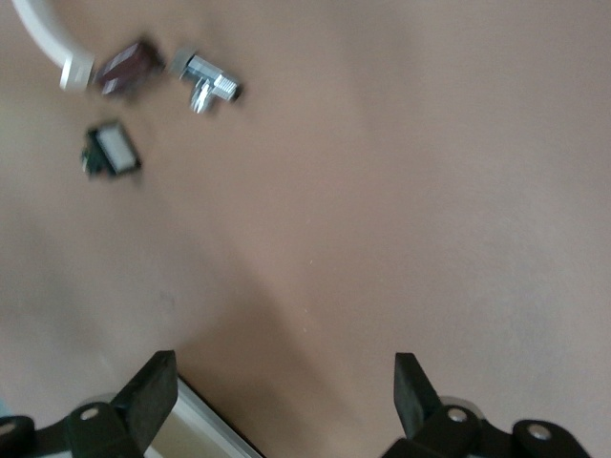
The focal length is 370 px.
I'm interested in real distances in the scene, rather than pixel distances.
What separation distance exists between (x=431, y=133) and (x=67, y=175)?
0.389m

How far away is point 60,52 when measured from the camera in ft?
1.082

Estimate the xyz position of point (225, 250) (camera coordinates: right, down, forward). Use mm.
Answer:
(-86, 18, 385)

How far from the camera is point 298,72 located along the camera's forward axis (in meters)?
0.291

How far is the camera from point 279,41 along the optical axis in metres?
0.286

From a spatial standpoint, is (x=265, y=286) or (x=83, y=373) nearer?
(x=265, y=286)

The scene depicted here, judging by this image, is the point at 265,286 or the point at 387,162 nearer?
the point at 387,162

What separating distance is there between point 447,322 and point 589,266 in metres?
0.119

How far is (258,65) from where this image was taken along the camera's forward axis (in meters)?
0.298

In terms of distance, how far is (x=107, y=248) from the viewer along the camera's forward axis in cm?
44.1

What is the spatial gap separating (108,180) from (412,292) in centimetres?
33.6

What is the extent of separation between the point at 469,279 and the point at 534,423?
0.754 feet

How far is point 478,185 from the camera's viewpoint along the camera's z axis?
28.2 cm

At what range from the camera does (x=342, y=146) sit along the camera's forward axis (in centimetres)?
30.3

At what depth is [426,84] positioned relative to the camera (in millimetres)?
266

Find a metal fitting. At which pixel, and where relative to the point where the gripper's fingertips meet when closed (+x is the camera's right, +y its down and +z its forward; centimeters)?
(206, 81), offset (-7.2, -18.6, 13.5)

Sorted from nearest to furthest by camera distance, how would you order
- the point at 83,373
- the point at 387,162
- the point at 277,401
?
the point at 387,162, the point at 277,401, the point at 83,373

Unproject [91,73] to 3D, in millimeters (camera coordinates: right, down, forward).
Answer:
(-208, -152, 351)
